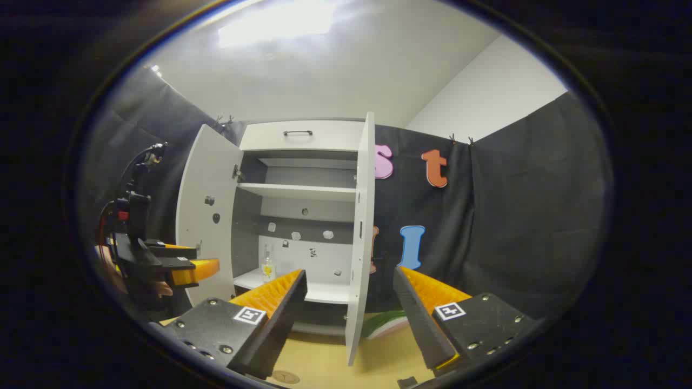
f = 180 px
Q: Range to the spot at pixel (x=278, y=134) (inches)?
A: Approx. 23.7 in.
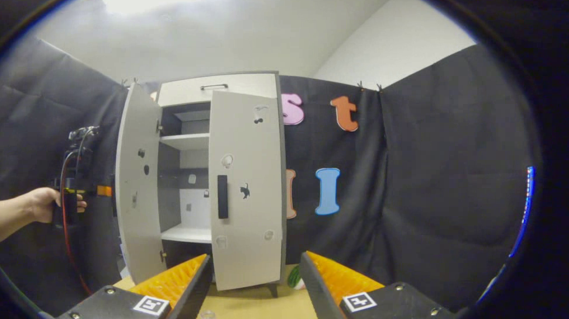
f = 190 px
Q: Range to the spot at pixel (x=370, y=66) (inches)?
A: Approx. 58.1 in.
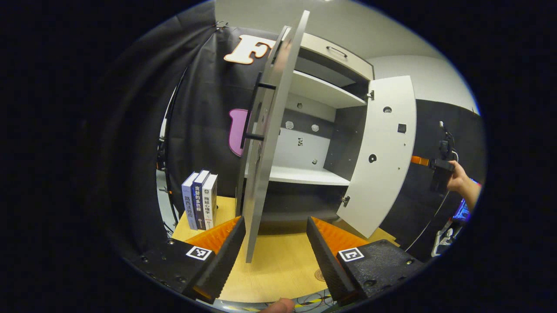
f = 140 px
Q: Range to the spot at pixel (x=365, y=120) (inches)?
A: Approx. 21.2 in.
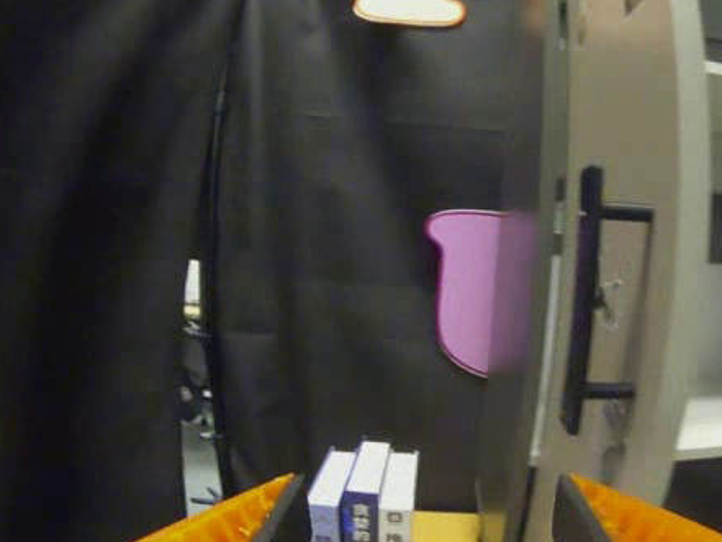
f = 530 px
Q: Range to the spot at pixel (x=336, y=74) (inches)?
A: Approx. 29.8 in.
